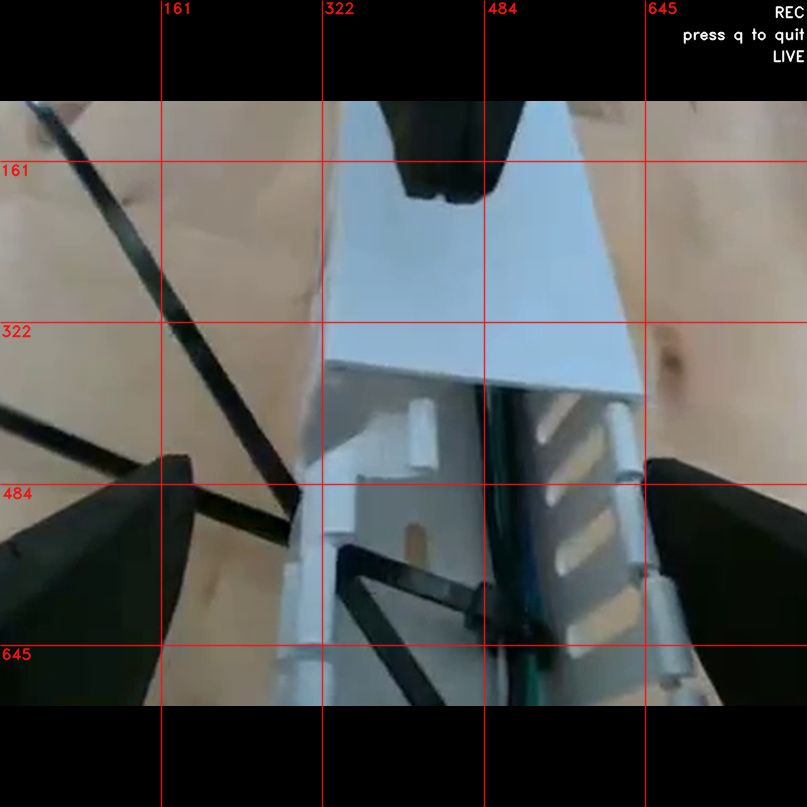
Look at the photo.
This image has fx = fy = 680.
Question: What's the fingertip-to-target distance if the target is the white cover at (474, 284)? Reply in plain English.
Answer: Around 0.035m, I'd say.

